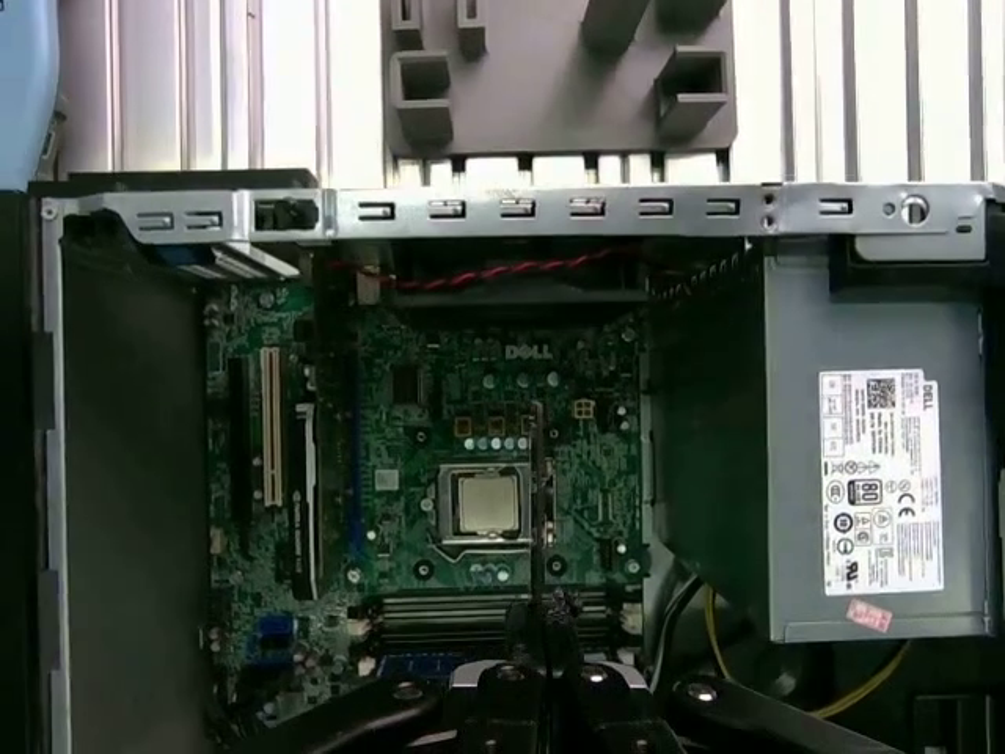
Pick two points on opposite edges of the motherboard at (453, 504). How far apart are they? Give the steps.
Actual size ~ 24.3 cm
Endpoints: (211, 504), (641, 504)
Apparent size = 641 - 211 = 430 px
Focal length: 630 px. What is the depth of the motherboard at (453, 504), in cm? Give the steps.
Distance from the camera = focal length * actual size / apparent size = 630 * 24.3 / 430 = 35.6 cm
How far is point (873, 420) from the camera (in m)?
0.215
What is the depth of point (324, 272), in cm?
29.4
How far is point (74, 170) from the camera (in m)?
0.350
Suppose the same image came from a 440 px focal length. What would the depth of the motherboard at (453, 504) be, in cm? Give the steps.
Distance from the camera = focal length * actual size / apparent size = 440 * 24.3 / 430 = 24.9 cm
